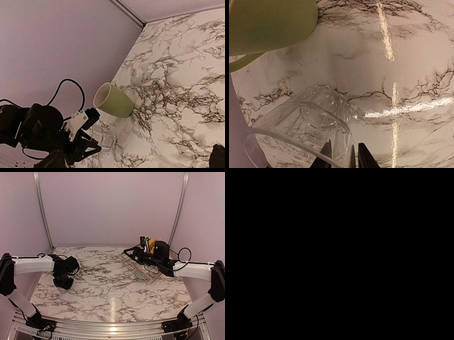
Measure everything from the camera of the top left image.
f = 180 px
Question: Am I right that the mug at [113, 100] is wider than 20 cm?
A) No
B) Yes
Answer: A) No

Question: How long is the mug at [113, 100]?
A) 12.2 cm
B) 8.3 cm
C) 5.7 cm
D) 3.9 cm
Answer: A) 12.2 cm

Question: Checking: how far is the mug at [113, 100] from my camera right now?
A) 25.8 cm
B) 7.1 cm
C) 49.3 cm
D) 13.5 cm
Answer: C) 49.3 cm

